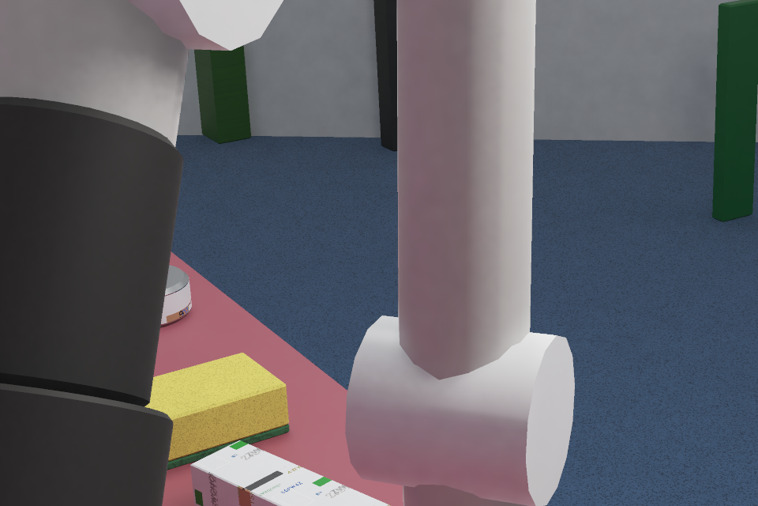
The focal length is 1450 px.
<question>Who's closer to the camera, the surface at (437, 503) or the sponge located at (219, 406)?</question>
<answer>The surface at (437, 503).</answer>
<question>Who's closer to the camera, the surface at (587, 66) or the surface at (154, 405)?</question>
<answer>The surface at (154, 405).</answer>
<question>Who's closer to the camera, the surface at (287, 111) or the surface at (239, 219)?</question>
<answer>The surface at (239, 219).</answer>
